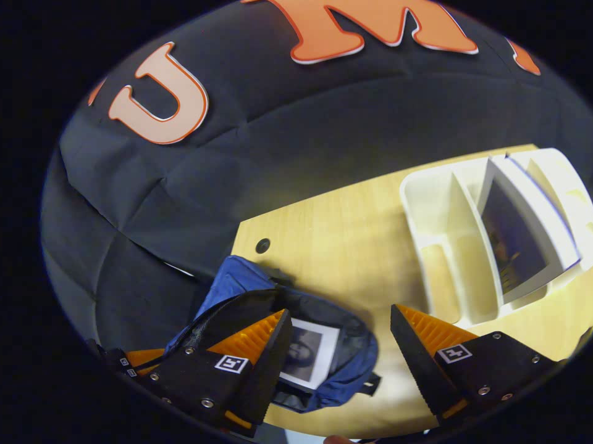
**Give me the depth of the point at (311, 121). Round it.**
0.34 m

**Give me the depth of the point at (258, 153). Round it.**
0.43 m

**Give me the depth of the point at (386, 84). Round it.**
0.24 m

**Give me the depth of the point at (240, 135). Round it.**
0.38 m

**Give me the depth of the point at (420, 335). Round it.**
0.08 m

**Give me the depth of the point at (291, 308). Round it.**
0.33 m

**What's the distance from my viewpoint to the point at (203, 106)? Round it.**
0.29 m

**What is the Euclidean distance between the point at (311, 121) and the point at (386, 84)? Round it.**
0.17 m

